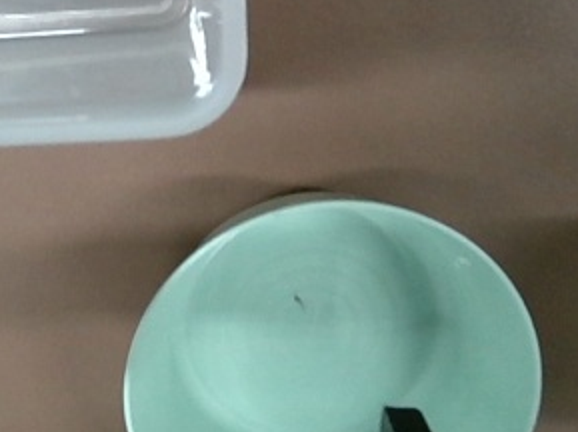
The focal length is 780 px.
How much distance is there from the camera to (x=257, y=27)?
23.3 centimetres

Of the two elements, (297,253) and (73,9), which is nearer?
(73,9)

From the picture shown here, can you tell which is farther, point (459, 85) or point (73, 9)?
point (459, 85)

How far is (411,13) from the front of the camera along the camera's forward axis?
0.777 feet

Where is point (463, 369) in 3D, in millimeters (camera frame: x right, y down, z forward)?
(55, 49, 260)

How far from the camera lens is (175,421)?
0.25 m

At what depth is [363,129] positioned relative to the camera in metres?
0.25

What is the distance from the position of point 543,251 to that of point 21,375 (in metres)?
0.18

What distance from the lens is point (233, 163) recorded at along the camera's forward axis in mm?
246

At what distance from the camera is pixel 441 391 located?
268 mm

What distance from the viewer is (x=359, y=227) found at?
257 mm

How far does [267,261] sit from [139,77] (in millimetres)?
76

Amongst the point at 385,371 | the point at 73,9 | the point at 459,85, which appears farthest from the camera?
the point at 385,371

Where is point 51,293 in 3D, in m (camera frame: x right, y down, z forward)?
(-0.079, 0.026, 0.253)

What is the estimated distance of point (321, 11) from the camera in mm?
233

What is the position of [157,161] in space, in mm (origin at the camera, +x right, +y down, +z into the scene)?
(-42, -18, 243)

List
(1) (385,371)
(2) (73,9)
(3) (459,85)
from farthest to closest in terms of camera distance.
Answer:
(1) (385,371)
(3) (459,85)
(2) (73,9)

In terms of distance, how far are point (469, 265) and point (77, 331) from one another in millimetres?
128

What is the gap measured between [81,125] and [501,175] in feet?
0.53

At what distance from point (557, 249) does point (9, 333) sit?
18.6cm

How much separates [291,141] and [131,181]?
52mm

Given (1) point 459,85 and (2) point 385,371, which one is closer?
(1) point 459,85

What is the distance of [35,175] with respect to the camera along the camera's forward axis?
0.786ft
